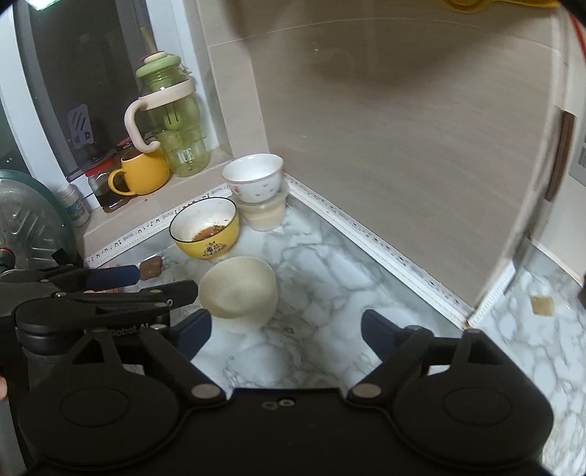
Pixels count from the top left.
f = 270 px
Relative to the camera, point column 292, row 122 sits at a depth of 0.421 m.
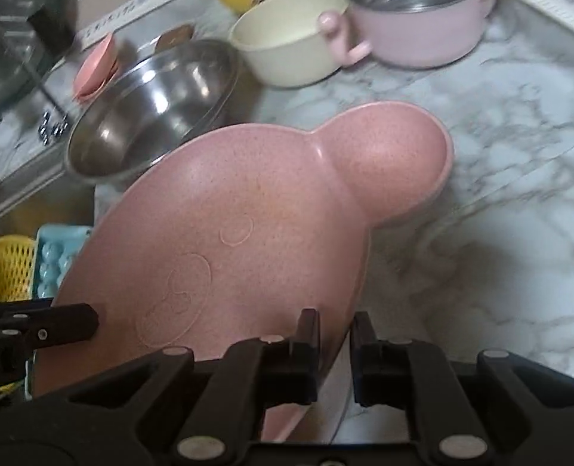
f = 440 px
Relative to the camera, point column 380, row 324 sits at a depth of 0.247 m.
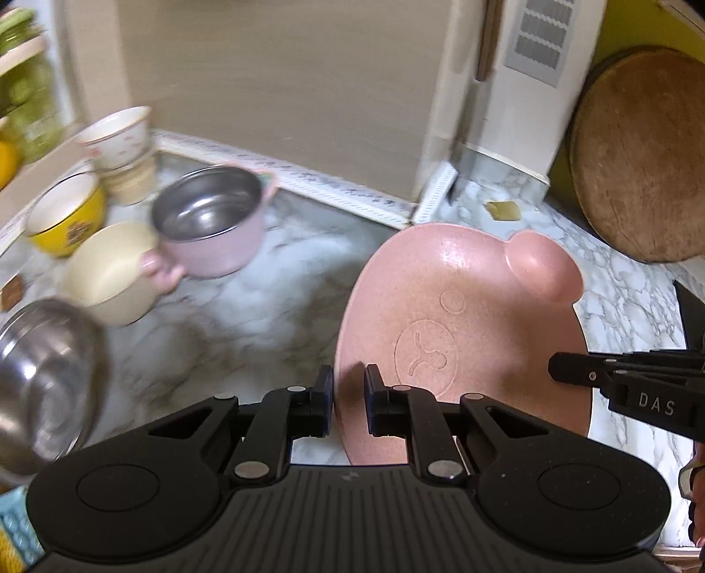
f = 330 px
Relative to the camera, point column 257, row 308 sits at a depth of 0.313 m.
